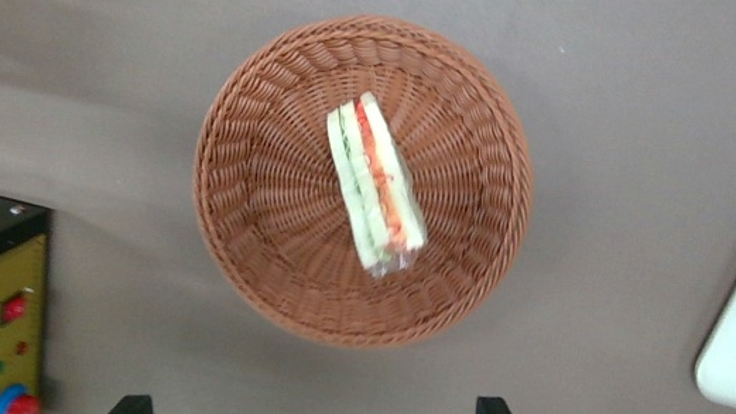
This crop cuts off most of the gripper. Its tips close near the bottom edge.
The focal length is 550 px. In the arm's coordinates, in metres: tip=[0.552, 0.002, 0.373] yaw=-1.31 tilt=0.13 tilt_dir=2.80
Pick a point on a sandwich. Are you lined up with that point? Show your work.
Sandwich: at (372, 182)
Where the gripper would land: (368, 200)
Gap right in the image ≈ 0.002 m
Gap up in the image ≈ 0.012 m
Image right, in the arm's axes = (cos(yaw), sin(yaw)) = (cos(-1.31), sin(-1.31)) = (0.258, -0.966)
Image up, in the arm's axes = (-sin(yaw), cos(yaw)) = (0.966, 0.258)
Move = gap right * image right + gap up * image up = 0.002 * (0.258, -0.966) + 0.012 * (0.966, 0.258) = (0.012, 0.001) m
Target = tip + move = (0.552, 0.002) + (0.012, 0.001) = (0.564, 0.003) m
Length of the move = sqrt(0.012^2 + 0.001^2) = 0.012 m
Lined up (within 0.02 m)? 0.012 < 0.02, so yes
